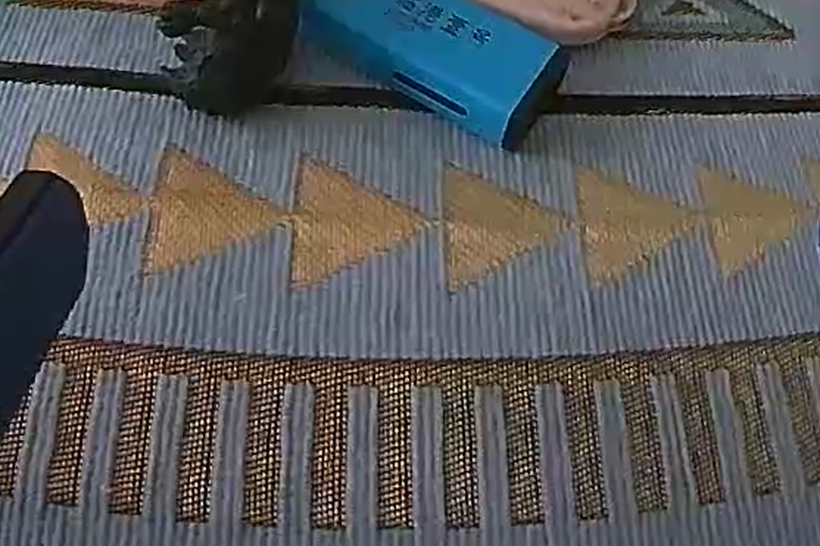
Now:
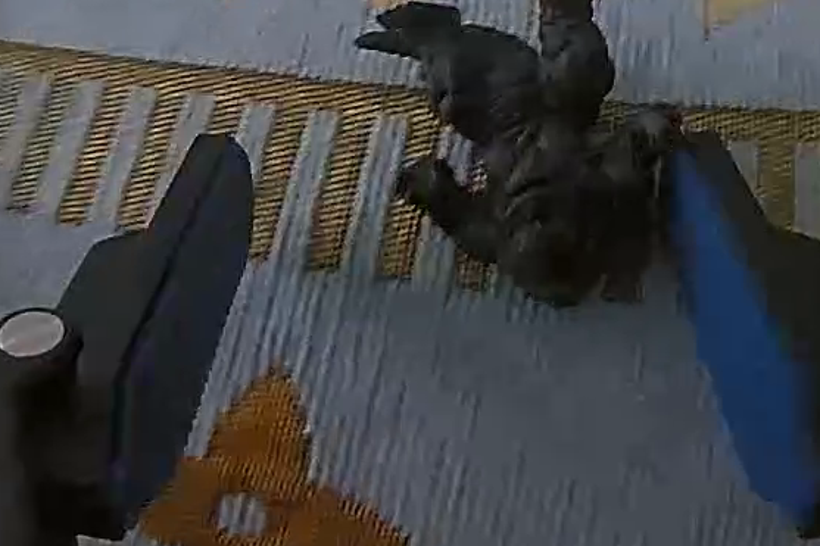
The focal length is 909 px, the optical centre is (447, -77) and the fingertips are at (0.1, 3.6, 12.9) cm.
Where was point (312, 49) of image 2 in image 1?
[93, 314]
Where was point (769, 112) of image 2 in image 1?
[509, 361]
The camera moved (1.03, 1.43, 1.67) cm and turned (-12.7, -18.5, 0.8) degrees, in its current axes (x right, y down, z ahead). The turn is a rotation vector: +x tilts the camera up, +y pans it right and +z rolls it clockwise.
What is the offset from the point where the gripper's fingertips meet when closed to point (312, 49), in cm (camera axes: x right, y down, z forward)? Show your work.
Same point in image 1: (93, 314)
Lens distortion: too large to triangulate
Estimated depth ≈ 14.5 cm
Right of the camera = (x - centre x) * depth / focal length = (312 - 447) * 14.5 / 909 = -2.2 cm
Down from the camera = (y - centre y) * depth / focal length = (49 - (-77)) * 14.5 / 909 = 2.0 cm
Offset = (right, down, depth) - fingertips = (-2.2, 2.0, 14.5) - (0.1, 3.6, 12.9) = (-2.3, -1.6, 1.6) cm
Between the fingers? no
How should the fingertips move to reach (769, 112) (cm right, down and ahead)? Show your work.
Same point in image 1: (509, 361)
Lens distortion: too large to triangulate
Estimated depth ≈ 13.0 cm
Right of the camera ≈ 4.9 cm
Down from the camera ≈ 2.9 cm
Offset = (right, down, depth) - fingertips = (4.9, 2.9, 13.0) - (0.1, 3.6, 12.9) = (4.8, -0.7, 0.1) cm
Between the fingers? maybe
